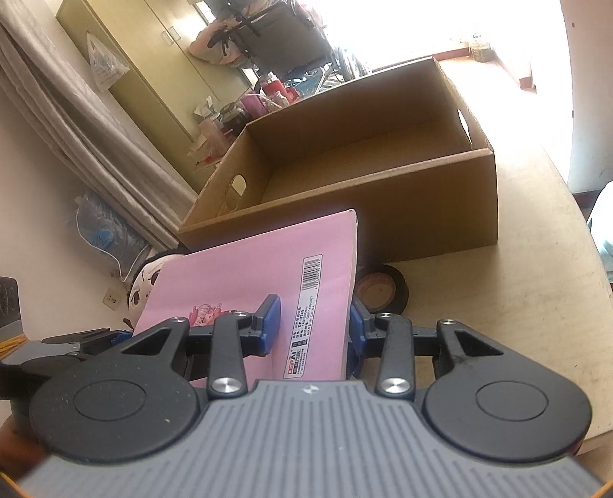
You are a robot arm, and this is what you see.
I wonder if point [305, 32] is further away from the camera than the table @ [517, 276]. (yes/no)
yes
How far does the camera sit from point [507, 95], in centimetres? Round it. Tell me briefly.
Point [507, 95] appears at a camera distance of 125 centimetres.
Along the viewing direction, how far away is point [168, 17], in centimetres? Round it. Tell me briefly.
Looking through the camera, point [168, 17] is about 115 centimetres away.
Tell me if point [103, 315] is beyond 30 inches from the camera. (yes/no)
yes
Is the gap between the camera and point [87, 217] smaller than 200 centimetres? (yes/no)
yes
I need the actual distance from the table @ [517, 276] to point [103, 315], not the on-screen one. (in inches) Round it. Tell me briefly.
The straight-line distance between the table @ [517, 276] and point [103, 315] is 69 inches.
